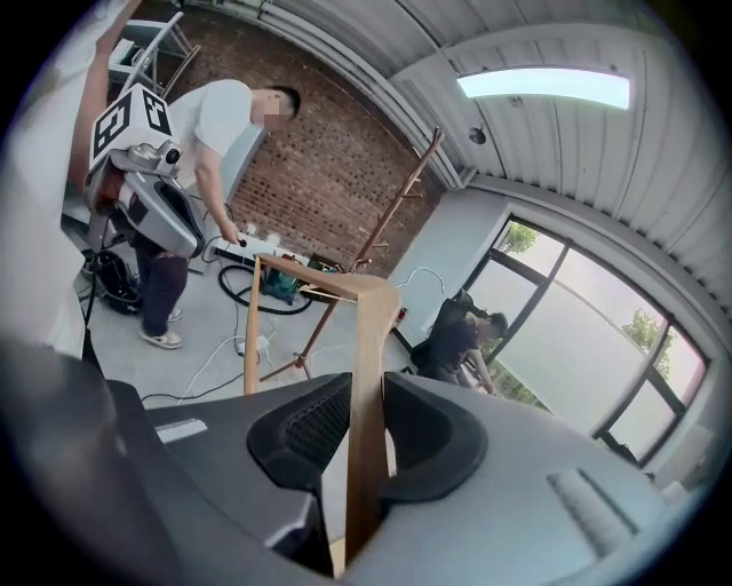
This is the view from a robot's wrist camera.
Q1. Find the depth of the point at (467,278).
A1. 7.5 ft

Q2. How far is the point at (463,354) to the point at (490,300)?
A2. 4.1 ft

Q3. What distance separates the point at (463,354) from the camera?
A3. 4.2 ft

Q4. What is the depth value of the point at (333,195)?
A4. 6.5 ft

